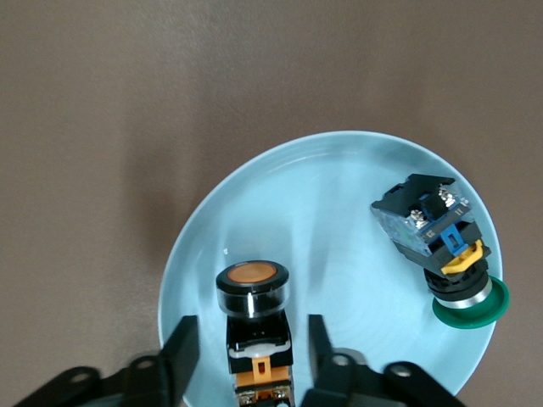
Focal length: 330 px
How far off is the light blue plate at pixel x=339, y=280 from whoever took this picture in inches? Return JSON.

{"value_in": 7.2}

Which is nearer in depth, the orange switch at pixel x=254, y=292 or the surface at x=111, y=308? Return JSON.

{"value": "orange switch at pixel x=254, y=292"}

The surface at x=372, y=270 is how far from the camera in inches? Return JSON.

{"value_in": 7.2}

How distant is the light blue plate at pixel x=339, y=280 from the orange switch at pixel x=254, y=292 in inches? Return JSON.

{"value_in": 2.4}

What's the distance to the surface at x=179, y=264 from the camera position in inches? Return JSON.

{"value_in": 6.2}

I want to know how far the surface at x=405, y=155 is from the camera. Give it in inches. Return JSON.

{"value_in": 6.4}

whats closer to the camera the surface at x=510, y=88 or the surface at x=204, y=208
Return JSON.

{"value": "surface at x=204, y=208"}

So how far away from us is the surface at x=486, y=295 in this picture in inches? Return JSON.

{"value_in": 6.4}

